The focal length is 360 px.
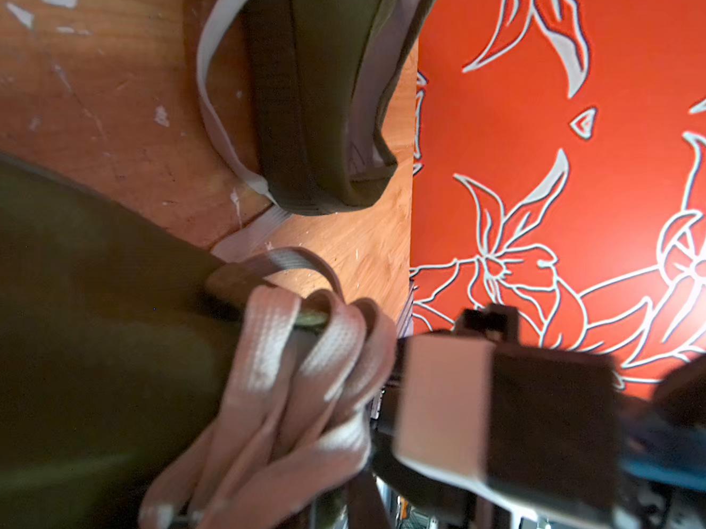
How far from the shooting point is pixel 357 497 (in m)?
0.076

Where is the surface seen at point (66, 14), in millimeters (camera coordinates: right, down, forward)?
(-82, -67, 96)

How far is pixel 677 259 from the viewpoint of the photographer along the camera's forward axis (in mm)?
603

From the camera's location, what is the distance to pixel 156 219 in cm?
13.1

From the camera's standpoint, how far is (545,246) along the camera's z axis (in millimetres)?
661

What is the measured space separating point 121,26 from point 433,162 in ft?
2.021

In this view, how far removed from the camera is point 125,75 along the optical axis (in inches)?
4.48

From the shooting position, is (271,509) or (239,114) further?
(239,114)

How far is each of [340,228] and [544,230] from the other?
0.480 meters

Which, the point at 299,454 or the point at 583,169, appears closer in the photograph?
the point at 299,454

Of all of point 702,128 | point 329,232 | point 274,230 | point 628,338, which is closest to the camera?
point 274,230

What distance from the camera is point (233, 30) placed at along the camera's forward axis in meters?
0.160

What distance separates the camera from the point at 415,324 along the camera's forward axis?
2.619 feet

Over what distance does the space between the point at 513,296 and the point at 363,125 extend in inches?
23.51

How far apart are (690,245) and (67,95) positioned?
2.558 ft

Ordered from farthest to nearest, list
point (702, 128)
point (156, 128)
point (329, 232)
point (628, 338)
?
point (628, 338) > point (702, 128) > point (329, 232) > point (156, 128)

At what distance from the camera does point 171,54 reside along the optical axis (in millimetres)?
130

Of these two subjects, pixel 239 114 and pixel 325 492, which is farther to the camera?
pixel 239 114

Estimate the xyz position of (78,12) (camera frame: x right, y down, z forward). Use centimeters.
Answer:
(-8.1, -6.9, 9.8)

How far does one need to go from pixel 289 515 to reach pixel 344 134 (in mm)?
140

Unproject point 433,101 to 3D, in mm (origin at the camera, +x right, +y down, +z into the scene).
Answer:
(139, -270, 642)

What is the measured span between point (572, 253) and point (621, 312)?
13.0 centimetres

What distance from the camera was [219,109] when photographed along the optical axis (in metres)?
0.158
